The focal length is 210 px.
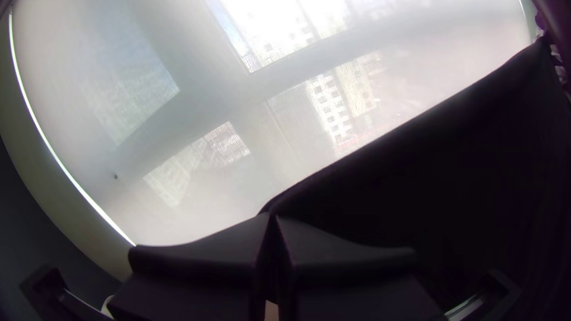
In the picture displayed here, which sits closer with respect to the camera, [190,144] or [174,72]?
[174,72]

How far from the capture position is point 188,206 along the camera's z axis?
1.579 ft

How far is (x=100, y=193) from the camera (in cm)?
46.2

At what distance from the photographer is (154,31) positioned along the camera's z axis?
0.890 feet

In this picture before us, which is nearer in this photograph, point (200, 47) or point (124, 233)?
point (200, 47)

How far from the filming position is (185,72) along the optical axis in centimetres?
32.0

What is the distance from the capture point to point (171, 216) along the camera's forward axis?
499 mm

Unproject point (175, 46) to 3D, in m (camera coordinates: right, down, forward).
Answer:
(-0.171, -0.211, 0.292)

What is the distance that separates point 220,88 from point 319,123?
199 millimetres

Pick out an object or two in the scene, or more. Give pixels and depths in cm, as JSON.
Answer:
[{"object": "pale screen", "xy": [196, 220], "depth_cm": 51.1}]

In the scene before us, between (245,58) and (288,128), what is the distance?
0.510 feet

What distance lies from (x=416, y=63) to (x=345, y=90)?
0.190 meters

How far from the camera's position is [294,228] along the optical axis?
77mm

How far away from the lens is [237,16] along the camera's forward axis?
27.6cm

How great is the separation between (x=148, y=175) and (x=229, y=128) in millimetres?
235

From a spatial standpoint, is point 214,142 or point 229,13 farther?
point 214,142

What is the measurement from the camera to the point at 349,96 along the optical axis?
365mm

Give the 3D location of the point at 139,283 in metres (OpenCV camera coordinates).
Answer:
(-0.031, 0.028, 0.035)
